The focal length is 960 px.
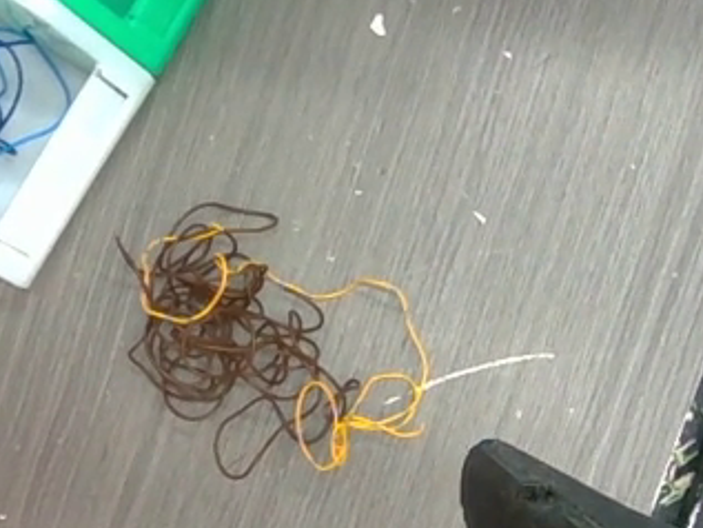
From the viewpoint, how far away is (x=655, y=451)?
45.3 cm

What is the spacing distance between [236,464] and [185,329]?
71 mm

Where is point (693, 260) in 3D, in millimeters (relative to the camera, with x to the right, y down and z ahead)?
(151, 0, 464)

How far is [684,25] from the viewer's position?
481 mm

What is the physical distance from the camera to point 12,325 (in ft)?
1.552

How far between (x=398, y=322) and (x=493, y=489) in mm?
331

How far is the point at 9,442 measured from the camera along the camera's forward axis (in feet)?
1.522

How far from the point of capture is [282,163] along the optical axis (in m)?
0.479

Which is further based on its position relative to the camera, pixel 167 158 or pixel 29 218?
pixel 167 158

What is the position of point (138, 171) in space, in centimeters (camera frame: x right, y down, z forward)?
(-10.9, -4.7, 48.2)

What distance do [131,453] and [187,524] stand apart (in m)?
0.044

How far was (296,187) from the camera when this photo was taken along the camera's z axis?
18.79 inches

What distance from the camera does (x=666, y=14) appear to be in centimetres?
48.1

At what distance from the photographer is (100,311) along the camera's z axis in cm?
47.2

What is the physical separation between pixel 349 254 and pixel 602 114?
0.435 ft

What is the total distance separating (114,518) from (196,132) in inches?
7.78

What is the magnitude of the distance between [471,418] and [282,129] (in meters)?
0.166

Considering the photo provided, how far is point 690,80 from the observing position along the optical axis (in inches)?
18.77

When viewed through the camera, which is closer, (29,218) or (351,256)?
(29,218)

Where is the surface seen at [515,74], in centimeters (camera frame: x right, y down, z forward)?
(7.5, -8.9, 48.0)
